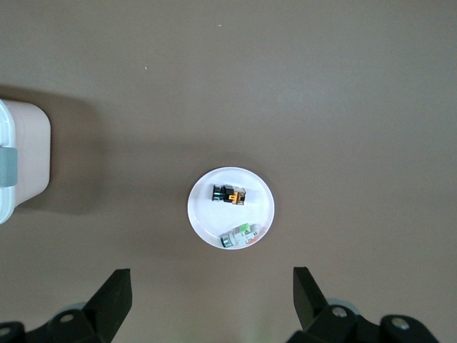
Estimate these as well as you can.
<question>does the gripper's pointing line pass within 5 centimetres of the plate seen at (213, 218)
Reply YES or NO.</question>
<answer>NO</answer>
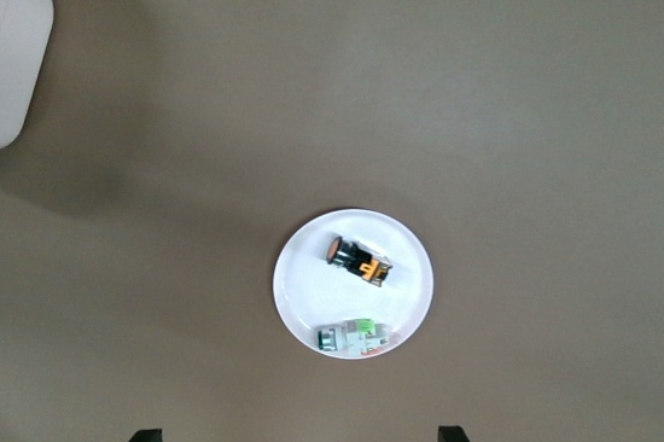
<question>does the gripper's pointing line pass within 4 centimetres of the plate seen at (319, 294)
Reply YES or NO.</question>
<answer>YES</answer>
